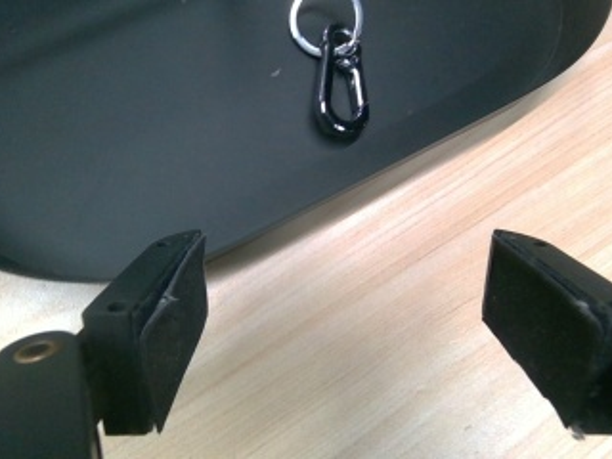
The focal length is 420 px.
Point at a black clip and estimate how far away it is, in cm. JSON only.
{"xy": [341, 62], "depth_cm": 17.7}
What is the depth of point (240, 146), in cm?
16.5
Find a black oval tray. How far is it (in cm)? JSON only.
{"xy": [109, 129], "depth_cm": 15.8}
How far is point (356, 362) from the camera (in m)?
0.16
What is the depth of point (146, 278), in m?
0.08
